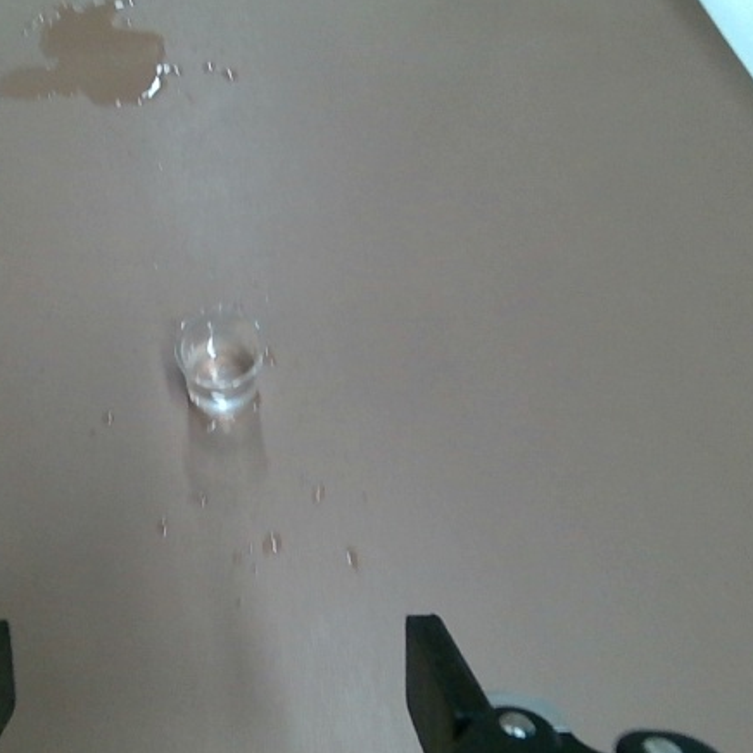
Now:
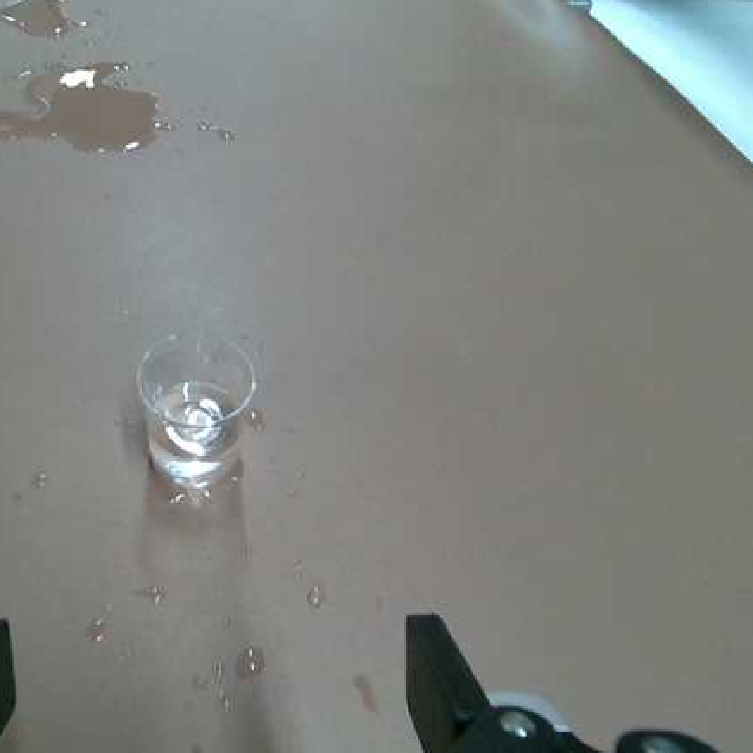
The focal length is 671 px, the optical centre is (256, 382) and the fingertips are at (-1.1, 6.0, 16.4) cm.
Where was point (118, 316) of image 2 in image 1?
[151, 272]
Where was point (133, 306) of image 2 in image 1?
[163, 261]
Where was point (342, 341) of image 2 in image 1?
[340, 283]
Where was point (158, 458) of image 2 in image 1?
[194, 399]
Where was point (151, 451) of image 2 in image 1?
[188, 393]
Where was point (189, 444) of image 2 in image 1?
[217, 388]
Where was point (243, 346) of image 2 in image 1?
[255, 294]
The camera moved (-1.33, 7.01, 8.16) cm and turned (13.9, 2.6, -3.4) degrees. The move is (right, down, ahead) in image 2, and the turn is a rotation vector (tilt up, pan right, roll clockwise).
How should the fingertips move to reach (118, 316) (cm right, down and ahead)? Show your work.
Same point in image 1: (151, 272)
Lens distortion: small
With the camera's turn undone = (151, 272) rotated by (-13.9, -2.6, 3.4) degrees = (123, 429)
Disparity in y = 429 − 316 = 113 px
Pixels from centre = 429 − 382 = 47 px
Depth = (focal length × move down − pixels from centre × move ahead) / disparity = (671 × 7.01 − 47 × 8.16) / 113 = (4703.71 − 383.52) / 113 = 4320.19 / 113 = 38.2 cm
Right of the camera = (x − centre x) × depth / focal length = (118 − 256) × 38.2 / 671 = -7.9 cm
Down from the camera = (y − centre y) × depth / focal length = (316 − 382) × 38.2 / 671 = -3.8 cm
From the fingertips = (right, down, depth) − fingertips = (-7.9, -3.8, 38.2) − (-1.1, 6.0, 16.4) = (-6.8, -9.8, 21.8) cm
Is that point where the fingertips would close? no
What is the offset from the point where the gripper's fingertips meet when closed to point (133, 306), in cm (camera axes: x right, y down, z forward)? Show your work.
Same point in image 1: (163, 261)
Lens distortion: small
With the camera's turn undone = (163, 261) rotated by (-13.9, -2.6, 3.4) degrees = (136, 419)
Disparity in y = 419 − 306 = 113 px
Pixels from centre = 419 − 382 = 37 px
Depth = (focal length × move down − pixels from centre × move ahead) / disparity = (671 × 7.01 − 37 × 8.16) / 113 = (4703.71 − 301.92) / 113 = 4401.79 / 113 = 39.0 cm
Right of the camera = (x − centre x) × depth / focal length = (133 − 256) × 39.0 / 671 = -7.1 cm
Down from the camera = (y − centre y) × depth / focal length = (306 − 382) × 39.0 / 671 = -4.4 cm
From the fingertips = (right, down, depth) − fingertips = (-7.1, -4.4, 39.0) − (-1.1, 6.0, 16.4) = (-6.0, -10.4, 22.6) cm
Is that point where the fingertips would close? no
